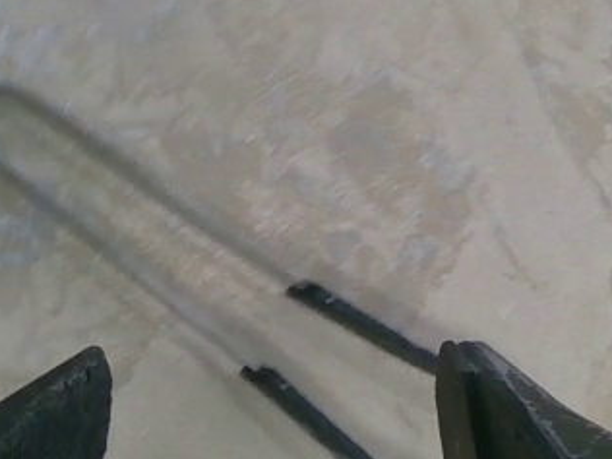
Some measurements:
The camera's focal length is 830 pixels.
<question>distance camera point <609, 310>
Answer in millimetres.</question>
<answer>Roughly 362 millimetres</answer>
<question>Camera distance of point <194, 241>, in millimetres?</question>
<answer>Roughly 254 millimetres</answer>
<question>Which is the closer of the two, point <30, 281> or point <306, 181>?</question>
<answer>Point <30, 281></answer>
<question>Work out how far point <194, 241> is from point <454, 136>. Answer in millimetres.</question>
<answer>Roughly 113 millimetres</answer>
<question>Estimate how far from the lens point <382, 334> is. Answer in millimetres.</question>
<answer>Roughly 288 millimetres</answer>
<question>Distance from camera: which is greater, point <80, 152> or point <454, 136>?</question>
<answer>Point <454, 136></answer>
